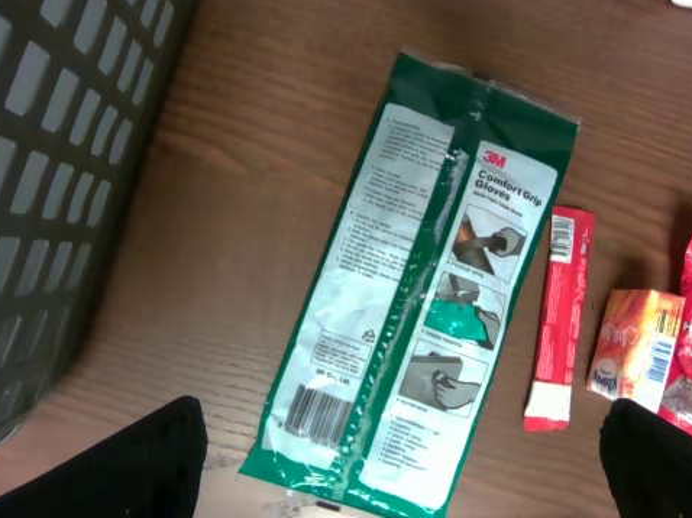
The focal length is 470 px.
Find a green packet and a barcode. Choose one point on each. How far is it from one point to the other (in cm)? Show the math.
Green packet: at (382, 382), depth ≈ 30.5 cm
Barcode: at (317, 415), depth ≈ 29.8 cm
Difference across the image ≈ 4.6 cm
Depth difference = 30.5 - 29.8 = 0.7 cm
Total distance = √(difference across the image² + depth difference²) = √(4.6² + 0.7²) = 4.7 cm
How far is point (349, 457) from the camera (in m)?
0.30
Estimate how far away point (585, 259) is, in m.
0.33
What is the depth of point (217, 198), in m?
0.31
